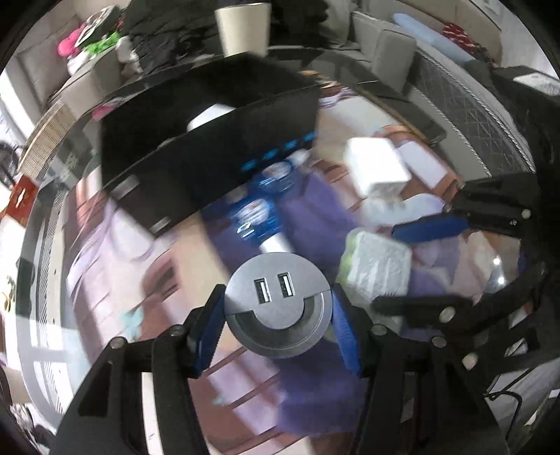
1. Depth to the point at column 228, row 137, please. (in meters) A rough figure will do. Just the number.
0.13
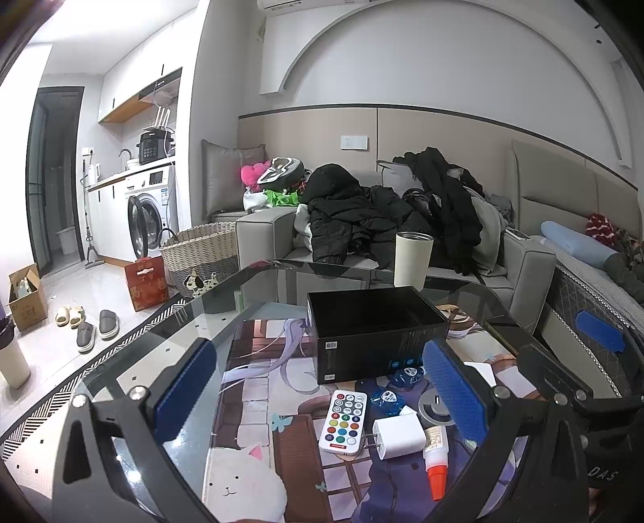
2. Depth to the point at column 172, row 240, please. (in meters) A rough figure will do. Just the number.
1.20
